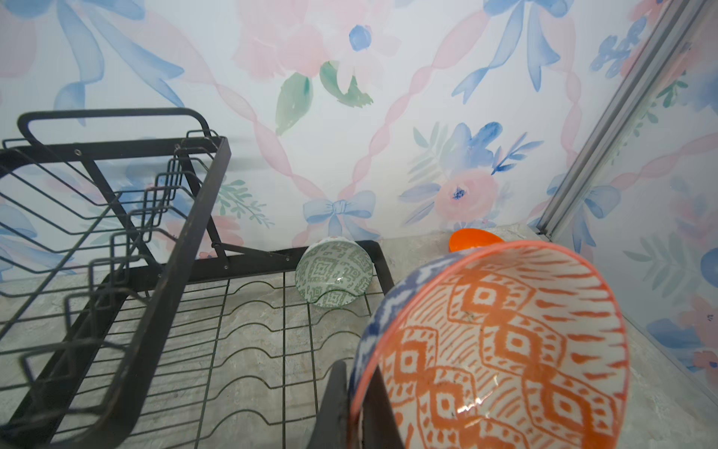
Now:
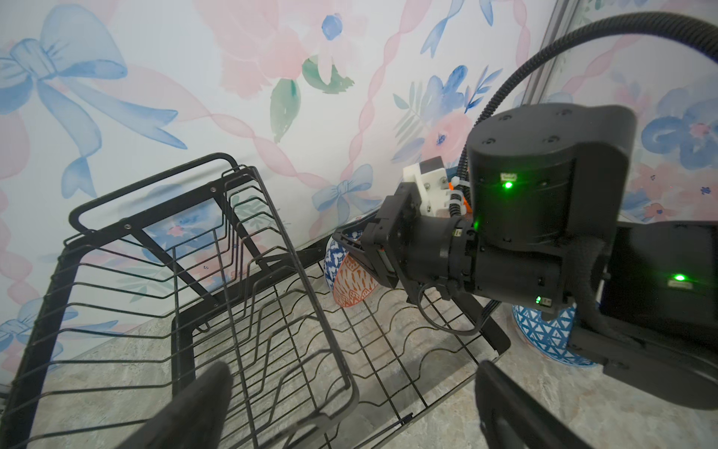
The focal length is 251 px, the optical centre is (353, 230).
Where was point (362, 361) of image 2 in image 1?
[279, 402]
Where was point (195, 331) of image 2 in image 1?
[131, 296]
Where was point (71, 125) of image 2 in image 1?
[79, 48]
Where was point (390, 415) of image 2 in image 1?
out of view
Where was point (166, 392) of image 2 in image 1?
hidden
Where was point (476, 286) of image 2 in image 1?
moved
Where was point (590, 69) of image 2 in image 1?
[647, 168]
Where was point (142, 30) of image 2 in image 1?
out of view
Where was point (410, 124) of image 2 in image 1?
[426, 164]
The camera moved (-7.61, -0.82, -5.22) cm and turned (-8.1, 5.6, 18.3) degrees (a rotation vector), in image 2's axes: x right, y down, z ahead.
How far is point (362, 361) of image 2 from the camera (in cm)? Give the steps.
In image 1: (279, 402)
Lens distortion: small, but non-square pixels can throw off triangulation
Depth ≈ 36.5 cm
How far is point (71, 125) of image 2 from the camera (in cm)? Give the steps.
In image 1: (79, 48)
Lens distortion: small, but non-square pixels can throw off triangulation
Depth ≈ 28.8 cm
